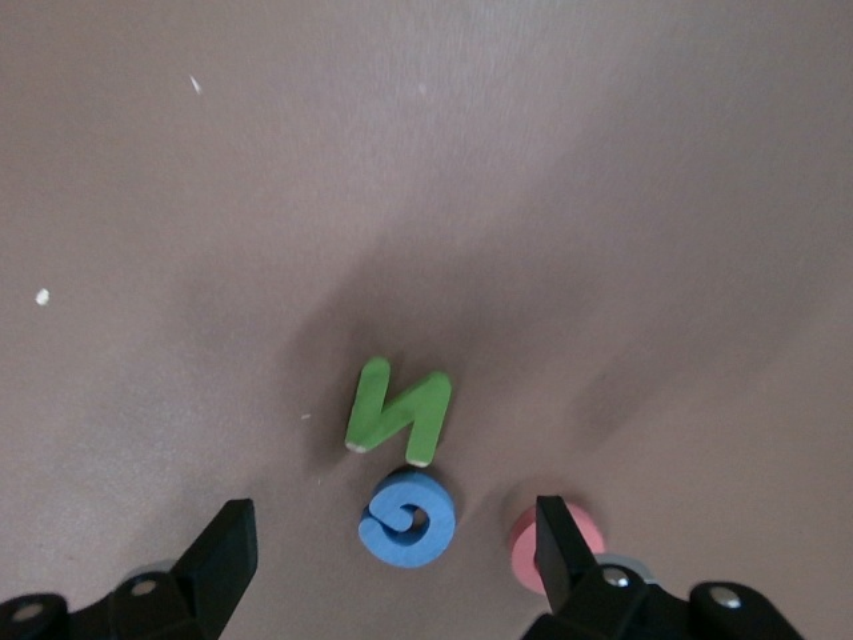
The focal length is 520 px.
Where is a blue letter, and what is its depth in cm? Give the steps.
Position in the image: (407, 516)
Opposite edges: (387, 563), (433, 479)
Size in the image = √((433 - 387)² + (563 - 479)²) = 96 px
Real size ≈ 3.4 cm
Distance = focal length × real size / size in the image = 520 × 3.4 / 96 = 18.4 cm
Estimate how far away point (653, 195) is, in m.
0.164
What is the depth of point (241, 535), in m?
0.139
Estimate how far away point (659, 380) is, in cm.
17.6
